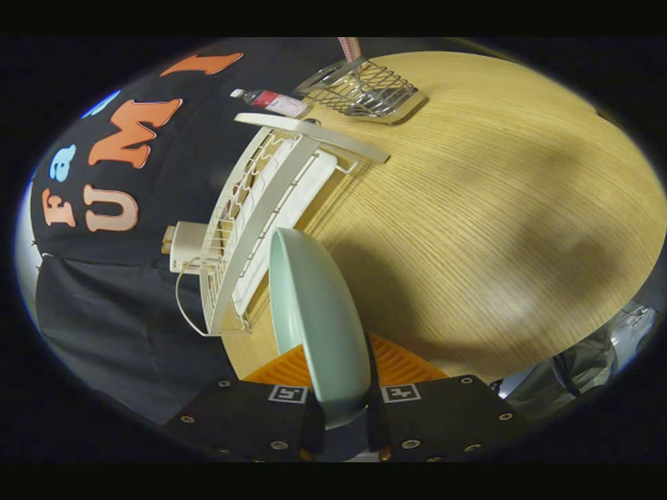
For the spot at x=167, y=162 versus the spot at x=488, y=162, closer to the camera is the spot at x=488, y=162.
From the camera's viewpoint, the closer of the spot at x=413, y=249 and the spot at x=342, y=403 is the spot at x=342, y=403.
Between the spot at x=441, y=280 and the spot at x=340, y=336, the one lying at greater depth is the spot at x=441, y=280.
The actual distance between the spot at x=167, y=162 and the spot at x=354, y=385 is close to 0.93 m.
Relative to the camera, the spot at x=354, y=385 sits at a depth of 0.08 m.
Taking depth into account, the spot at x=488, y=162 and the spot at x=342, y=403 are 0.17 m apart.
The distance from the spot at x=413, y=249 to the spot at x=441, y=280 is 0.03 m.
